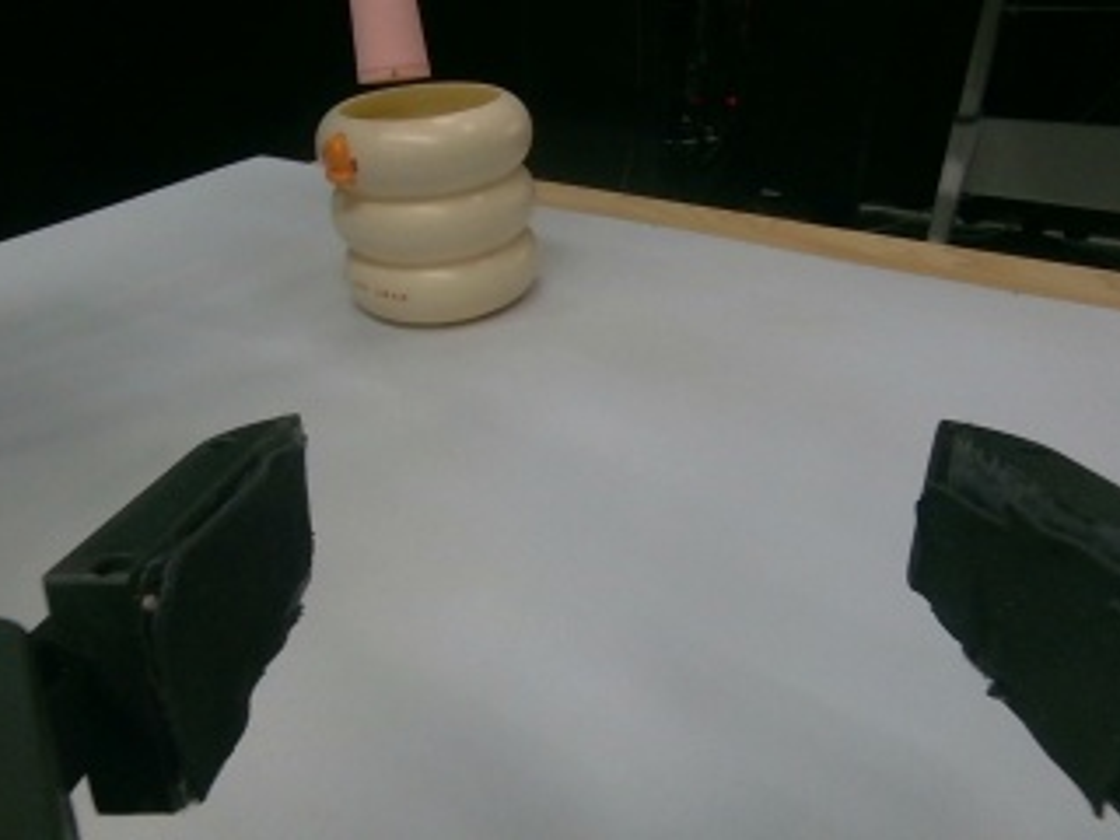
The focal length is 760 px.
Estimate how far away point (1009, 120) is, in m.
1.45
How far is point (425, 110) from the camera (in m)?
0.40
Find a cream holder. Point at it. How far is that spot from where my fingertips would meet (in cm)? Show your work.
Where the fingertips would meet: at (594, 463), depth: about 11.2 cm
Cream holder: at (425, 145), depth: about 32.9 cm
Ahead = object depth - fingertip depth = 32.9 - 11.2 = 21.7 cm
Right of the fingertips: about -5.6 cm
Down from the fingertips: about -12.5 cm
Total distance = sqrt(ahead^2 + right^2 + down^2) = sqrt(21.7^2 + (-5.6)^2 + (-12.5)^2) = 25.7 cm
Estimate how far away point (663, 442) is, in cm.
29.2
